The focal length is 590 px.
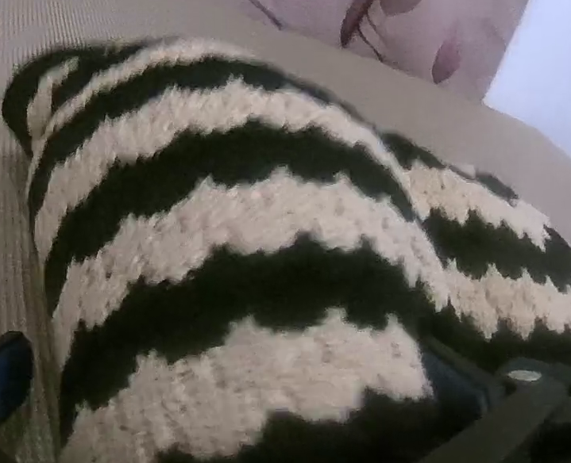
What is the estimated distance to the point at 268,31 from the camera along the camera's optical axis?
0.579 m

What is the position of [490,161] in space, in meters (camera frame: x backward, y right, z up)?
(-0.586, 0.215, 0.070)

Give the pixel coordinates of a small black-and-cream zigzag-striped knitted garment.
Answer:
(225, 250)

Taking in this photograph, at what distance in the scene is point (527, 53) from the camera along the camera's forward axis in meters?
0.778

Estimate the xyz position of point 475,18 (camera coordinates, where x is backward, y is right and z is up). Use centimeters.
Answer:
(-68.9, 24.8, 26.6)

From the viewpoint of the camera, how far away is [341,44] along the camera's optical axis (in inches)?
26.09

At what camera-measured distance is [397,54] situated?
2.214ft

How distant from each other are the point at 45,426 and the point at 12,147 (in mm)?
151

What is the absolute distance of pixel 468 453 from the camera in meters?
0.076

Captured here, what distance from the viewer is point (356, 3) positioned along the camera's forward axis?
628 millimetres

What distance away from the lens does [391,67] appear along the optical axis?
2.263ft

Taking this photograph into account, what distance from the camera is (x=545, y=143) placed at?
79.6 cm
